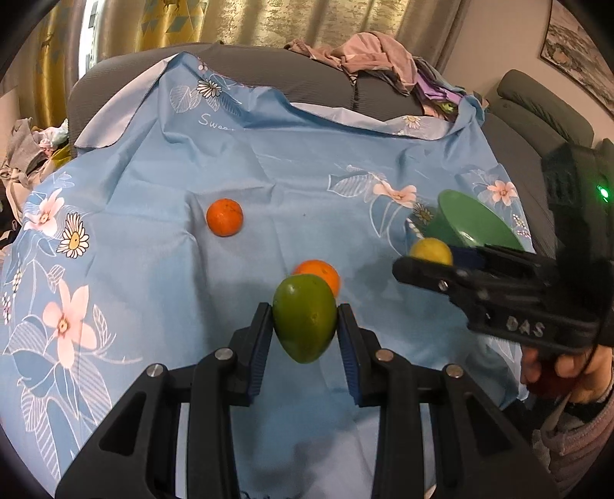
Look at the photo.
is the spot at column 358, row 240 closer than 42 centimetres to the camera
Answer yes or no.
Yes.

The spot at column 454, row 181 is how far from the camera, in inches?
Estimated at 24.0 inches.

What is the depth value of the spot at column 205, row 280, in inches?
Looks like 8.2 inches.

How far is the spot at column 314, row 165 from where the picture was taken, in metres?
It's roughly 0.400 metres from the lens.

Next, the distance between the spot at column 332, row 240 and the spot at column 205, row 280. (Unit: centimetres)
Best guess: 16.2 centimetres.

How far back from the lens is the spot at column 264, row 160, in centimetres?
The depth is 36.7 centimetres.

